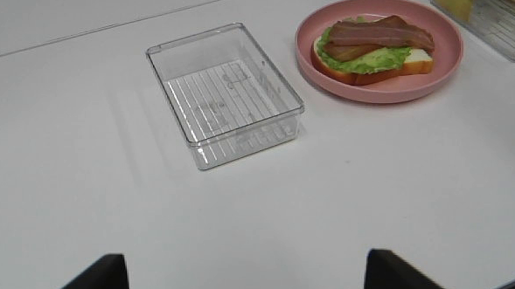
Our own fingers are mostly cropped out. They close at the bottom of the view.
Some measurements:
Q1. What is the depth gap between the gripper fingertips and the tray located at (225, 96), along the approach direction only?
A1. Around 18 inches to go.

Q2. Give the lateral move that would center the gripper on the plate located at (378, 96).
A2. 6 inches right to line up with the plate located at (378, 96).

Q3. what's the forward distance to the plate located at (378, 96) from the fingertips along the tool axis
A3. Around 16 inches to go.

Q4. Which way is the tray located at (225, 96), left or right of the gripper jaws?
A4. Hmm, left.

